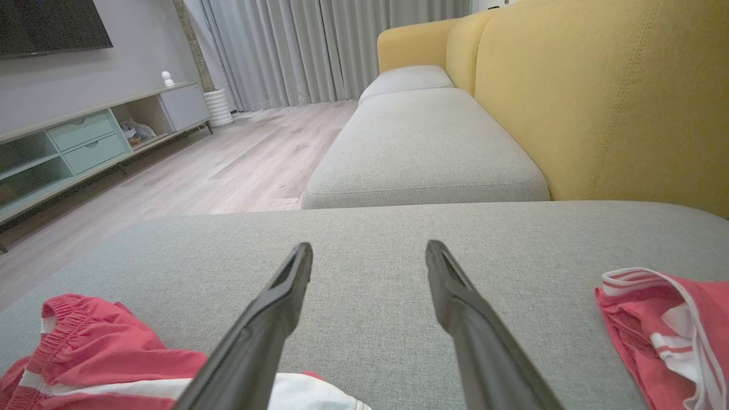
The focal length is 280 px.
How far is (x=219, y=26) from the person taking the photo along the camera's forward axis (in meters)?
3.23

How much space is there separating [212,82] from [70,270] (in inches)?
128.34

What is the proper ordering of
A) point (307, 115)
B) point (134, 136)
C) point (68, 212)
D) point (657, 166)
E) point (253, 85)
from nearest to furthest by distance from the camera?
point (657, 166) < point (68, 212) < point (134, 136) < point (307, 115) < point (253, 85)

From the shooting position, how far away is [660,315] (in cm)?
20.4

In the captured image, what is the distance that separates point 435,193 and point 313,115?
2710 mm

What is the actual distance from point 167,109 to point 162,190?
1.01m

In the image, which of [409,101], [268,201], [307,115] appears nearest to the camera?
[409,101]

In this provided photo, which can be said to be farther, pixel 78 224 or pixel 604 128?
pixel 78 224

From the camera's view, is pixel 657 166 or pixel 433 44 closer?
pixel 657 166

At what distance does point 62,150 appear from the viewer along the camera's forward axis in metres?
1.58

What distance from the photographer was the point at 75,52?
190.5cm

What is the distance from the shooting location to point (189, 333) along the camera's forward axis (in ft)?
0.95

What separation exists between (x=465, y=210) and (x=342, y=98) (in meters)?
3.52

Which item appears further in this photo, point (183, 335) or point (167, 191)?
point (167, 191)

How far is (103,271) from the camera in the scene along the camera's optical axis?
42.0cm

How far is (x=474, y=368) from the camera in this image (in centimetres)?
6.6

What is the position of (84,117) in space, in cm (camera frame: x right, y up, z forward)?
(-176.9, 70.1, 169.3)

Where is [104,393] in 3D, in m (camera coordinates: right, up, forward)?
(-0.197, -0.125, 0.202)

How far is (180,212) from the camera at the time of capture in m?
1.44

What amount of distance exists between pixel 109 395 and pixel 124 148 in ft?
7.93

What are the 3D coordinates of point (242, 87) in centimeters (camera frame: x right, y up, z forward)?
(-157.8, 181.8, 358.3)

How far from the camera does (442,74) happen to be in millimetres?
1878

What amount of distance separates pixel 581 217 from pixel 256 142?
2438mm
